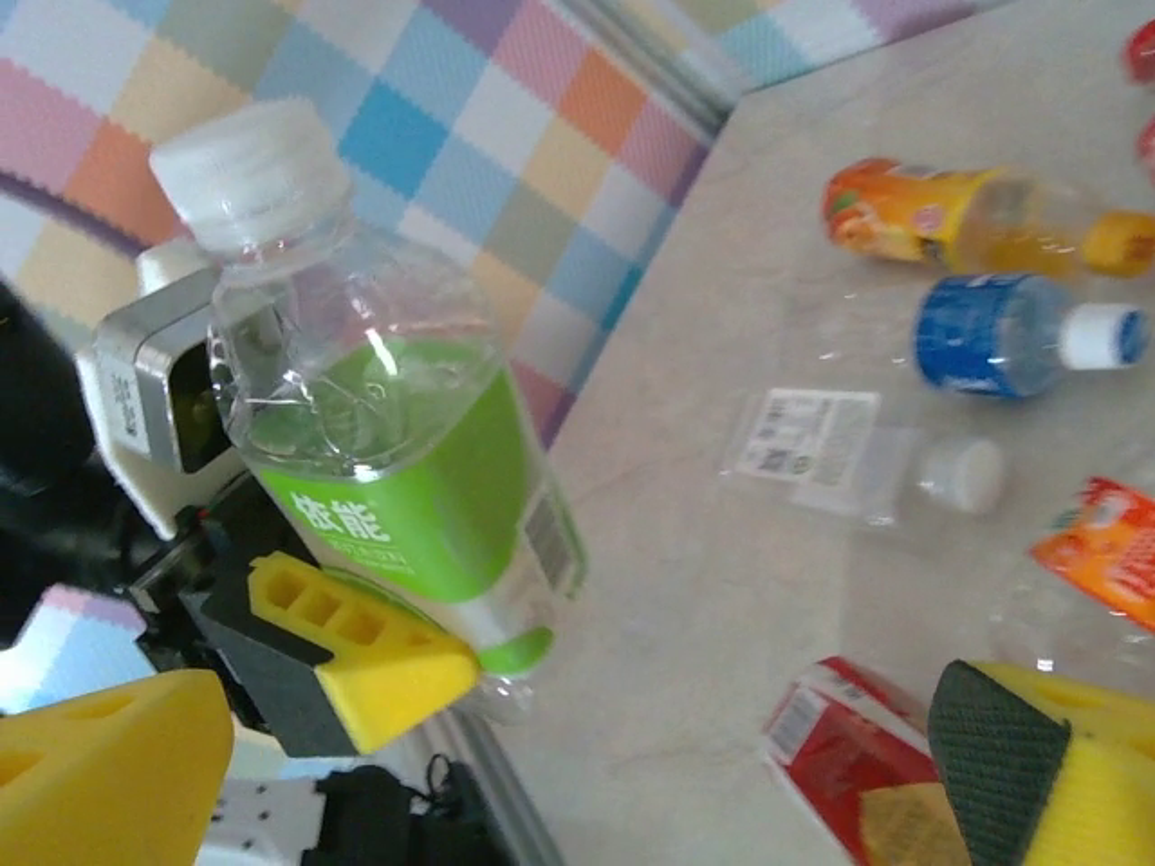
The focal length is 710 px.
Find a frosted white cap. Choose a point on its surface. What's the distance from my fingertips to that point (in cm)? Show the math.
Where the fingertips would meet: at (580, 702), depth ≈ 9.3 cm
Frosted white cap: at (249, 175), depth ≈ 13.0 cm
Forward = object depth − fingertip depth = 13.0 − 9.3 = 3.7 cm
Right of the fingertips ≈ -6.1 cm
Down from the fingertips ≈ -8.3 cm
Straight-line distance = √(forward² + right² + down²) = √(3.7² + (-6.1)² + (-8.3)²) = 10.9 cm
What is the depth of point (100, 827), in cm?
6.9
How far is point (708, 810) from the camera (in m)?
0.42
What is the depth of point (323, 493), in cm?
15.2
